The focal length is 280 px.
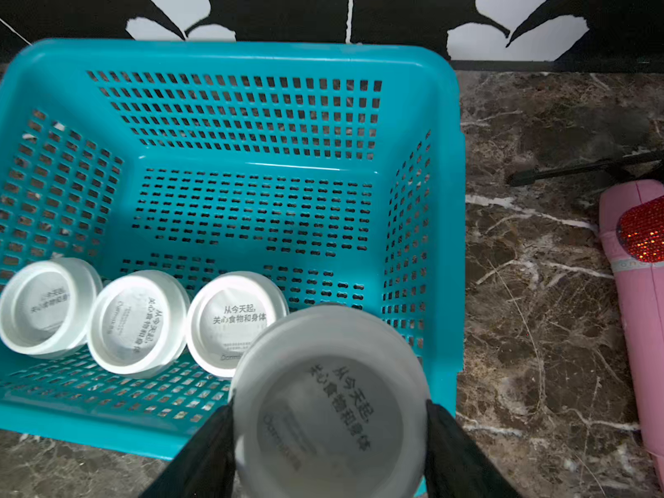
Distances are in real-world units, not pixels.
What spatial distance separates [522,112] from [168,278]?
1.228 ft

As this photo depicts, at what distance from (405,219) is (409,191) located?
0.021 meters

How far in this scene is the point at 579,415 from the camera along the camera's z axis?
23.6 cm

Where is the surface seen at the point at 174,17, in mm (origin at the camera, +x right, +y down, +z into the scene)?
(-187, -256, 333)

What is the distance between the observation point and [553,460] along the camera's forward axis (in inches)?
9.03

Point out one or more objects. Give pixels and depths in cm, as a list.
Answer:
- pink tube (655, 327): 22.0 cm

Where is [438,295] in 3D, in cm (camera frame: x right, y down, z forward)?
(6.2, 2.6, 16.4)

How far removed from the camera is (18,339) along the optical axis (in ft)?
0.646

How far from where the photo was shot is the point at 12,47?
14.95 inches

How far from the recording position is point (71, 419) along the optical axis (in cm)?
15.8

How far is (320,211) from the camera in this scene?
0.289 m

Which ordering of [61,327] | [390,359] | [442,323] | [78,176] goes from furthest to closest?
1. [78,176]
2. [61,327]
3. [442,323]
4. [390,359]

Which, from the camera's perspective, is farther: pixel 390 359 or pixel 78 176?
pixel 78 176

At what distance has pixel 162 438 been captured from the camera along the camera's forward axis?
0.503 ft

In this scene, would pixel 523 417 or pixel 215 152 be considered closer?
pixel 523 417

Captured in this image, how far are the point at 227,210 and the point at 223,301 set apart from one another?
12.2 cm

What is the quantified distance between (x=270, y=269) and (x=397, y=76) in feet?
0.622

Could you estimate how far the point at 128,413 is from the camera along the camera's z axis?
166 millimetres
